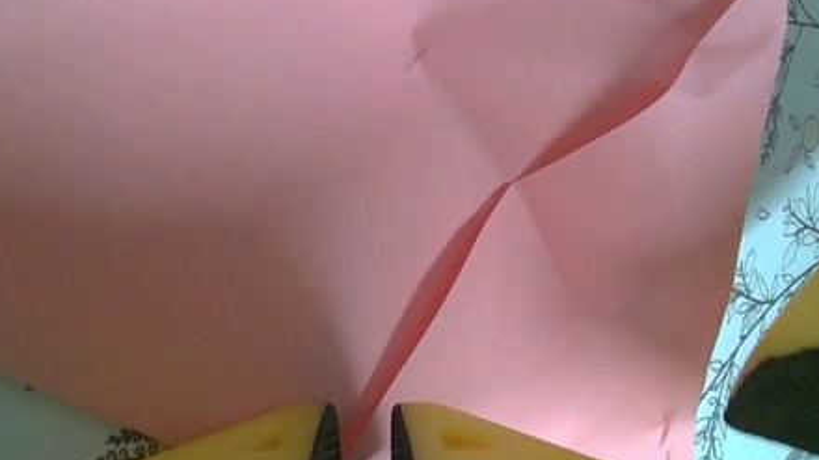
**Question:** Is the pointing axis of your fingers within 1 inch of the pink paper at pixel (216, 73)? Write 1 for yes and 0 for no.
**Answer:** 0

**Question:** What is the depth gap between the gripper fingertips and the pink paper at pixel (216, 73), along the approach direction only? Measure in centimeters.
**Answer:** approximately 1.0 centimeters

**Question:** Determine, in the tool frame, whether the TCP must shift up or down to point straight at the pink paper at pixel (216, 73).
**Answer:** up

